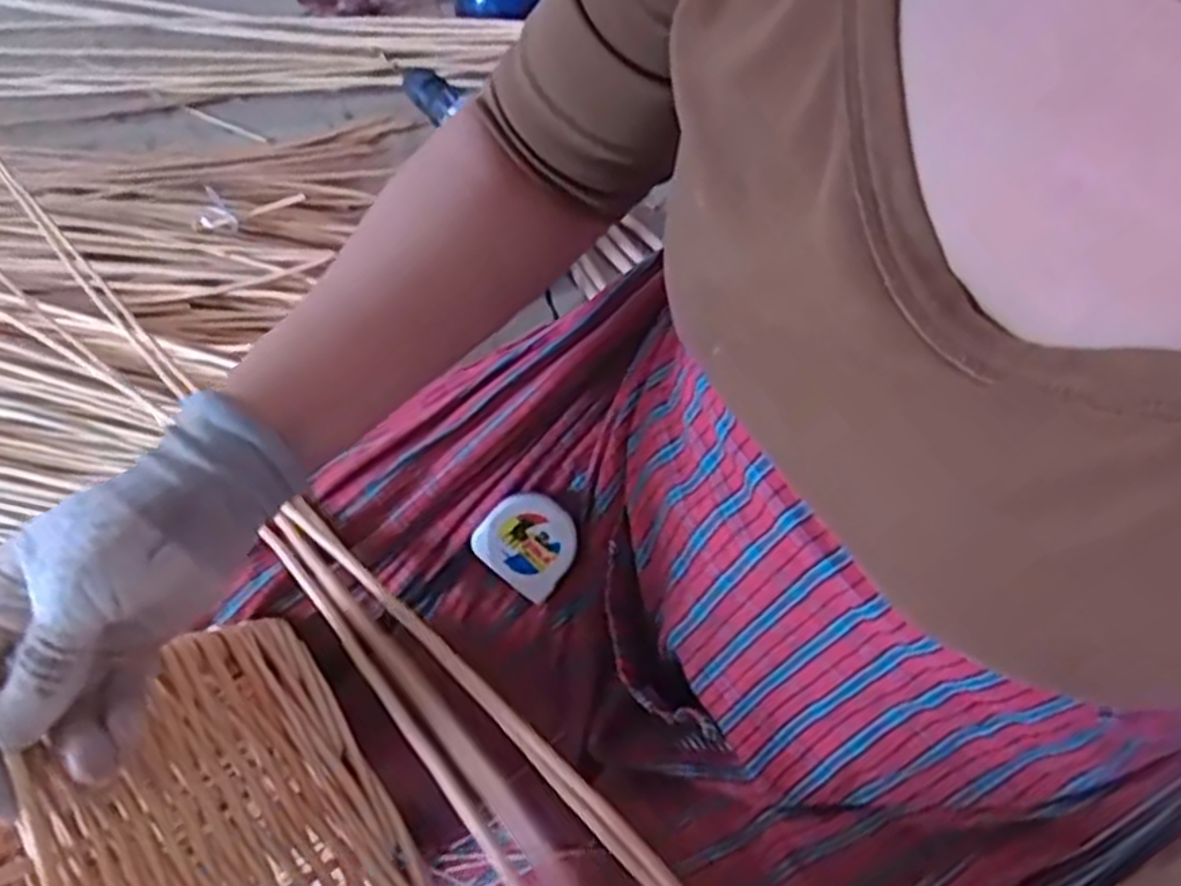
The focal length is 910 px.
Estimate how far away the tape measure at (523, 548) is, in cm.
50.3
